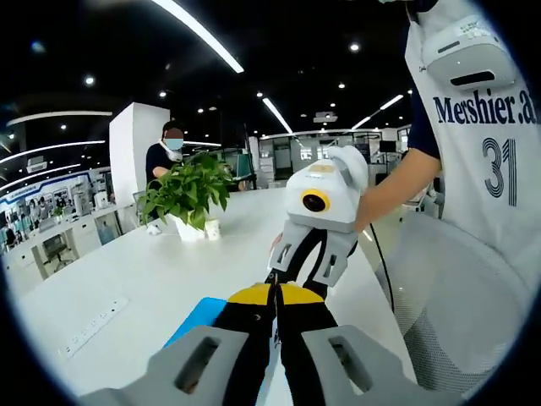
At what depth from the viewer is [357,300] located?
11.12 inches

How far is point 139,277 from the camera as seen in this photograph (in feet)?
1.277

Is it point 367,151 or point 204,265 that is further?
point 367,151

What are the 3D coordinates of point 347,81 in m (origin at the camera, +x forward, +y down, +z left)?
(2.944, -2.635, -1.595)

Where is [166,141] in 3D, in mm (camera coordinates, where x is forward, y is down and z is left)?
(1213, -512, 883)

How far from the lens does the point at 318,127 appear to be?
503.6 cm

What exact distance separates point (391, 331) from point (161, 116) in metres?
4.103

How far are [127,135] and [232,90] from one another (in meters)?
2.290

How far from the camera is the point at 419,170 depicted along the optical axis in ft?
0.755

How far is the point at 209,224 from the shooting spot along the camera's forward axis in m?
0.651

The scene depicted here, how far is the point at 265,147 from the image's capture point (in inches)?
210.78

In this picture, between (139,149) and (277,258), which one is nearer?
(277,258)

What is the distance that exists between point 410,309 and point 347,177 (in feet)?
0.909

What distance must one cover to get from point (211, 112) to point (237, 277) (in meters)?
4.522

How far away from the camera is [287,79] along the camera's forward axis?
299.8cm

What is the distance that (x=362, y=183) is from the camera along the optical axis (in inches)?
6.66

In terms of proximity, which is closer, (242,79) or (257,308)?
(257,308)

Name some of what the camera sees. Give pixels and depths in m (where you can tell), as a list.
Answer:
- power strip [90,325]
- potted plant [187,193]: 0.536 m
